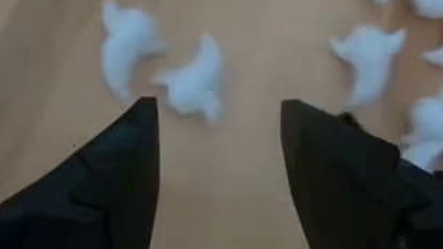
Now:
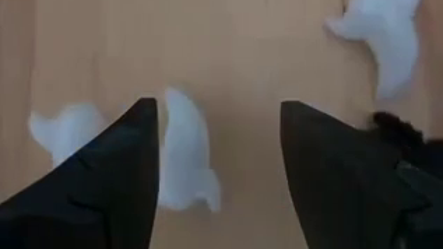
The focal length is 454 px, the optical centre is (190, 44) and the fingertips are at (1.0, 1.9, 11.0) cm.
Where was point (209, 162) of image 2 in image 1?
[218, 89]
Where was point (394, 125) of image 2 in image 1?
[354, 123]
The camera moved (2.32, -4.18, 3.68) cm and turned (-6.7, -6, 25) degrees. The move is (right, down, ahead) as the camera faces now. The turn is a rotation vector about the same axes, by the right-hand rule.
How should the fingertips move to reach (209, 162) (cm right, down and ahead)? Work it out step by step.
Same point in image 1: (218, 89)
Lens distortion: small
Without the rotation = (218, 89) rotated by (6.7, 6, -25) degrees = (270, 11)
Parallax in y = 11 - 162 = -151 px
Pixels from centre = 11 - 44 = -33 px
Depth = (focal length * move down - pixels from centre * move ahead) / parallax = (454 * (-4.18) - (-33) * 3.68) / (-151) = (-1897.72 - (-121.44)) / (-151) = -1776.28 / (-151) = 11.8 cm
Right of the camera = (x - centre x) * depth / focal length = (209 - 190) * 11.8 / 454 = 0.5 cm
Down from the camera = (y - centre y) * depth / focal length = (162 - 44) * 11.8 / 454 = 3.1 cm
Offset = (right, down, depth) - fingertips = (0.5, 3.1, 11.8) - (1.0, 1.9, 11.0) = (-0.5, 1.2, 0.8) cm
Would closing now pinch that exact spot? maybe
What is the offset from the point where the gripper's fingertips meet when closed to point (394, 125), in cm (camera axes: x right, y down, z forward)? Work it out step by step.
Same point in image 1: (354, 123)
Lens distortion: small
Without the rotation = (354, 123) rotated by (6.7, 6, -25) degrees = (415, -17)
Parallax in y = -17 - 125 = -142 px
Pixels from centre = -17 - 44 = -61 px
Depth = (focal length * move down - pixels from centre * move ahead) / parallax = (454 * (-4.18) - (-61) * 3.68) / (-142) = (-1897.72 - (-224.48)) / (-142) = -1673.24 / (-142) = 11.8 cm
Right of the camera = (x - centre x) * depth / focal length = (394 - 190) * 11.8 / 454 = 5.3 cm
Down from the camera = (y - centre y) * depth / focal length = (125 - 44) * 11.8 / 454 = 2.1 cm
Offset = (right, down, depth) - fingertips = (5.3, 2.1, 11.8) - (1.0, 1.9, 11.0) = (4.3, 0.2, 0.8) cm
Would closing now pinch that exact spot? maybe
